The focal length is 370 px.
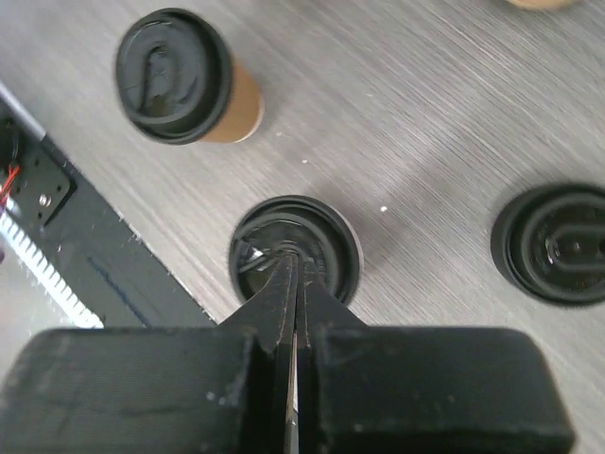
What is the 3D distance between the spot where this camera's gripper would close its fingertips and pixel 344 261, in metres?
0.07

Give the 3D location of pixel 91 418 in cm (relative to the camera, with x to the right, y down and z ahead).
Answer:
(-1.7, 1.6, 3.0)

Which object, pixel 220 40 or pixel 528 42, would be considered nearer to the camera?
pixel 220 40

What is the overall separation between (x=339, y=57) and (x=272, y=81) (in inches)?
2.48

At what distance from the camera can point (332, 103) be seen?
0.32 m

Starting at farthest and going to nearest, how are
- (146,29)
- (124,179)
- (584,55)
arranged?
1. (124,179)
2. (584,55)
3. (146,29)

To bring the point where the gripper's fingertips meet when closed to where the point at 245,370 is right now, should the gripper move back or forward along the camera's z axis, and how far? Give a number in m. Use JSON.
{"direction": "back", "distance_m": 0.109}

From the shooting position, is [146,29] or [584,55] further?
[584,55]

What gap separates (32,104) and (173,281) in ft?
0.84

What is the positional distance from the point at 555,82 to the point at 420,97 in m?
0.10

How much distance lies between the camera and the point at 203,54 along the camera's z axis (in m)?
0.23

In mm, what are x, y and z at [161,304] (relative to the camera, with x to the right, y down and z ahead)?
(-145, 79, 376)

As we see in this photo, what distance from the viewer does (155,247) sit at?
37.4cm

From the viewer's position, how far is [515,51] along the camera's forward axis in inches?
11.10

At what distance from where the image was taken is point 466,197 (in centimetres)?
29.7

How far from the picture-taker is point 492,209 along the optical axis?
292 millimetres

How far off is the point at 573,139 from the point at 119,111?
408 mm

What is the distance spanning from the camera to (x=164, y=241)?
1.218 feet

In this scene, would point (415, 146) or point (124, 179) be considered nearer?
point (415, 146)

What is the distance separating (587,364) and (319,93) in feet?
1.00

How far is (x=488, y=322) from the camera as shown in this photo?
0.977 feet

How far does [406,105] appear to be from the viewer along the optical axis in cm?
30.5

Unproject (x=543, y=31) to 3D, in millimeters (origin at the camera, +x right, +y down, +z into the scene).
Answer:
(181, -147, 277)

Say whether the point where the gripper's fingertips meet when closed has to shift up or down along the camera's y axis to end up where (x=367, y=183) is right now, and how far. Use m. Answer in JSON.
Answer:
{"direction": "up", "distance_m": 0.055}

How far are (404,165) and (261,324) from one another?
0.25 meters

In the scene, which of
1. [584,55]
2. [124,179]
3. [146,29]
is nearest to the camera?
[146,29]

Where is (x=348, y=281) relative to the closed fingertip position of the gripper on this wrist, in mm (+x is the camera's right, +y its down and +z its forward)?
(29, 15, 71)
